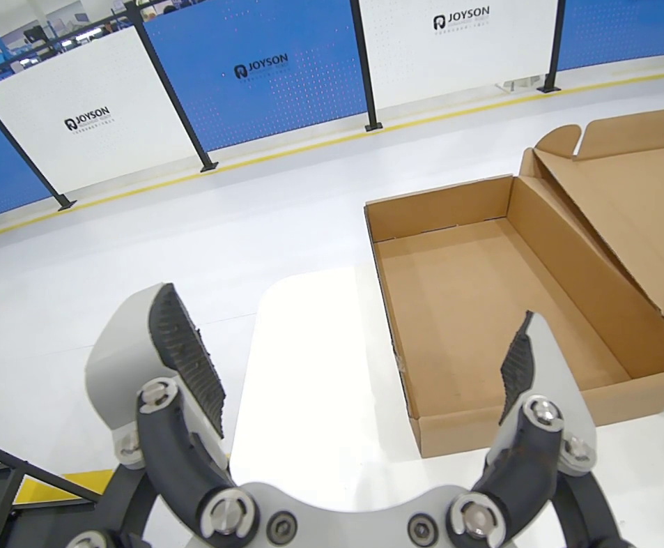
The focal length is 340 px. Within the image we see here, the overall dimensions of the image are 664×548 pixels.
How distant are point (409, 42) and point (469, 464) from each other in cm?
294.5

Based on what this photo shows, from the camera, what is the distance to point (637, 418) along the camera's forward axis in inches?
9.80

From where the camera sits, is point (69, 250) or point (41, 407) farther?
point (69, 250)

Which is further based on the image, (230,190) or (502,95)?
(502,95)

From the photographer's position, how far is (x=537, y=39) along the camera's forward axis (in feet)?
7.999

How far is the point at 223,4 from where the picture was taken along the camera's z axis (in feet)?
7.731

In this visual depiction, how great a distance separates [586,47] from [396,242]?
3222 millimetres

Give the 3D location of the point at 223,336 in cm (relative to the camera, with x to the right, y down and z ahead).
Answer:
(-46.4, 26.6, 143.3)

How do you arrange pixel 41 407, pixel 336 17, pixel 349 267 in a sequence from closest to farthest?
pixel 349 267 < pixel 41 407 < pixel 336 17

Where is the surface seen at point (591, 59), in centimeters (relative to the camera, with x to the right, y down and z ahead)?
(206.6, -171.9, 252.9)

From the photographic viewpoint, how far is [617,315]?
0.292 m

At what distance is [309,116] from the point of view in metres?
2.891

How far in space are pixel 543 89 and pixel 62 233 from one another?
3898 mm

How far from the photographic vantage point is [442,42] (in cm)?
248.0

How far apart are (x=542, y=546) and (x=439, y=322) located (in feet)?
0.707

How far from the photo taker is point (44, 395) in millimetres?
1367

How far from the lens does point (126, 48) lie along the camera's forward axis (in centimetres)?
240.3
